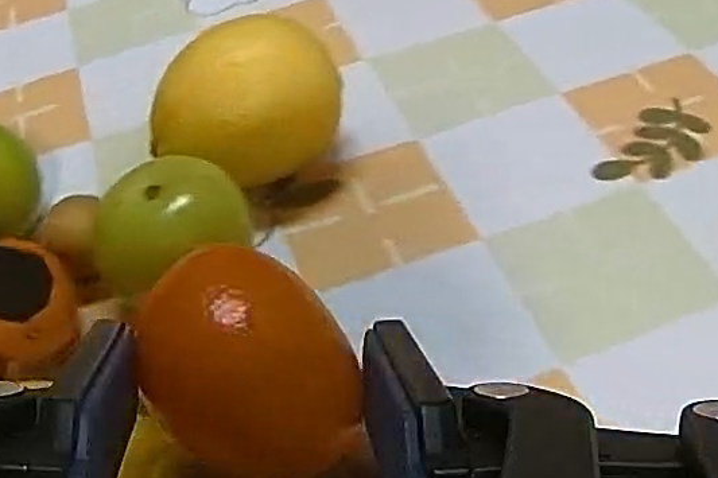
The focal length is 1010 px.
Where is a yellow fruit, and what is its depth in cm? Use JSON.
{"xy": [247, 96], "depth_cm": 31.2}
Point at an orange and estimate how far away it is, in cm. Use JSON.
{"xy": [247, 369], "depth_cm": 13.8}
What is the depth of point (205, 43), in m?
0.33
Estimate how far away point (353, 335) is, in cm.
28.1
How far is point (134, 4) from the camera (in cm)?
46.3
